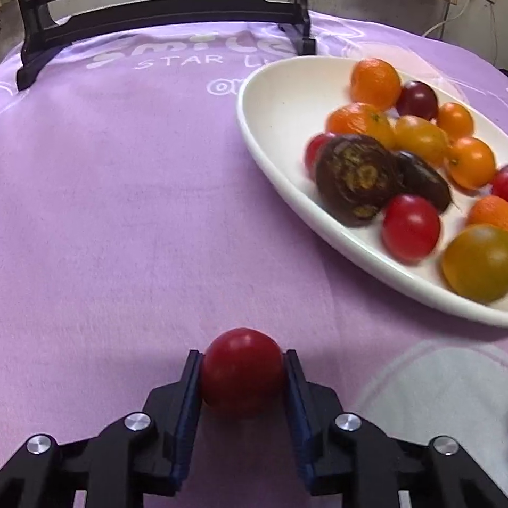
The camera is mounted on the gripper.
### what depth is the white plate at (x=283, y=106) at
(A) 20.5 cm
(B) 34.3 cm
A

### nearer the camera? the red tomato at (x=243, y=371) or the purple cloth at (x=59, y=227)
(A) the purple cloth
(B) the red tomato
B

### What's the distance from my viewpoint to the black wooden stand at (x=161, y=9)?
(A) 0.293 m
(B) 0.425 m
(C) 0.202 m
A

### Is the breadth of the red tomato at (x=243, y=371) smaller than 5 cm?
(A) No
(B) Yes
B

